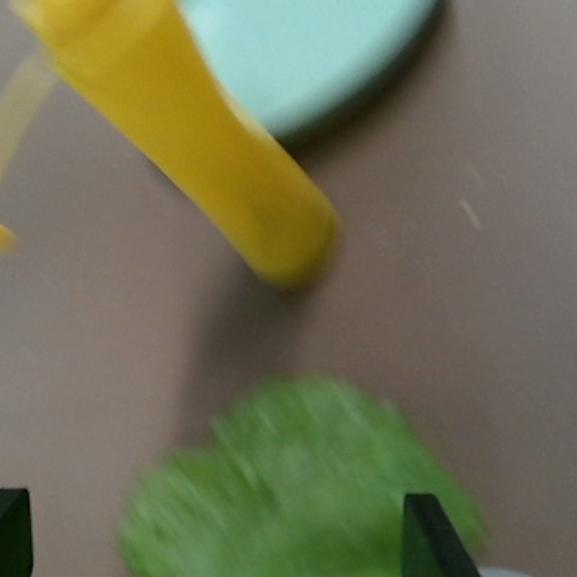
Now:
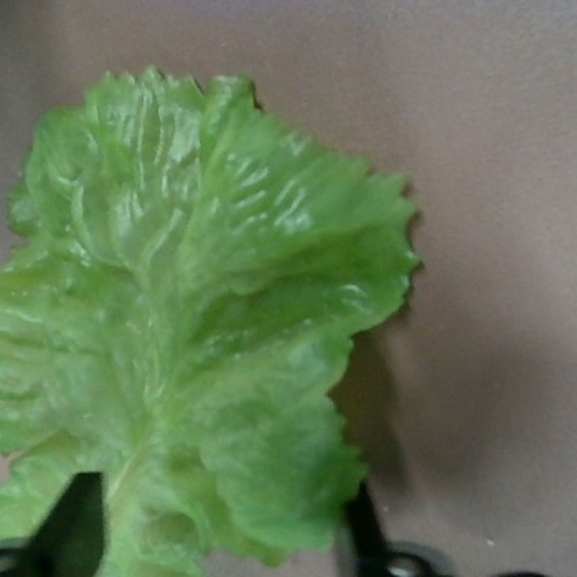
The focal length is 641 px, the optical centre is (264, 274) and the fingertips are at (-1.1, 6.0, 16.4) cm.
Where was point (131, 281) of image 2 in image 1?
[272, 496]
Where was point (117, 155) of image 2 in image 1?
[302, 416]
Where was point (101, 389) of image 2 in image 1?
[218, 558]
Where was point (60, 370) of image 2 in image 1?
[198, 535]
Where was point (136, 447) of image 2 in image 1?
out of view
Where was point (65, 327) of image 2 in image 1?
[214, 510]
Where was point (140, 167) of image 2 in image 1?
[314, 429]
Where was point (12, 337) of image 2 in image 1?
[180, 498]
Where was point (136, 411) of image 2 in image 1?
out of view
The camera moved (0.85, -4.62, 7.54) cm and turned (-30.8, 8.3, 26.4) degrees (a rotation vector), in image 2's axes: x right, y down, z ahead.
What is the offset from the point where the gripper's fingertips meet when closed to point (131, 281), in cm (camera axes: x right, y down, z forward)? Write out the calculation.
In image 1: (272, 496)
Lens distortion: small
With the camera's turn undone = (272, 496) rotated by (30.8, -8.3, -26.4) degrees = (198, 148)
Disparity in y = 148 - 281 = -133 px
Pixels from centre = 148 - 274 = -126 px
Depth = (focal length * move down - pixels from centre * move ahead) / disparity = (641 * (-4.62) - (-126) * 7.54) / (-133) = (-2961.42 - (-950.04)) / (-133) = -2011.38 / (-133) = 15.1 cm
Right of the camera = (x - centre x) * depth / focal length = (131 - 264) * 15.1 / 641 = -3.1 cm
Down from the camera = (y - centre y) * depth / focal length = (281 - 274) * 15.1 / 641 = 0.2 cm
From the fingertips = (right, down, depth) - fingertips = (-3.1, 0.2, 15.1) - (-1.1, 6.0, 16.4) = (-2.0, -5.8, -1.3) cm
If I closed now, would that point be between the fingertips? no
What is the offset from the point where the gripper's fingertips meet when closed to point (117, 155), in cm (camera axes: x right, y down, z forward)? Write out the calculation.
In image 1: (302, 416)
Lens distortion: small
With the camera's turn undone = (302, 416) rotated by (30.8, -8.3, -26.4) degrees = (189, 63)
Disparity in y = 63 - 155 = -92 px
Pixels from centre = 63 - 274 = -211 px
Depth = (focal length * move down - pixels from centre * move ahead) / disparity = (641 * (-4.62) - (-211) * 7.54) / (-92) = (-2961.42 - (-1590.94)) / (-92) = -1370.48 / (-92) = 14.9 cm
Right of the camera = (x - centre x) * depth / focal length = (117 - 264) * 14.9 / 641 = -3.4 cm
Down from the camera = (y - centre y) * depth / focal length = (155 - 274) * 14.9 / 641 = -2.8 cm
From the fingertips = (right, down, depth) - fingertips = (-3.4, -2.8, 14.9) - (-1.1, 6.0, 16.4) = (-2.3, -8.8, -1.5) cm
If I closed now, would that point be between the fingertips? no
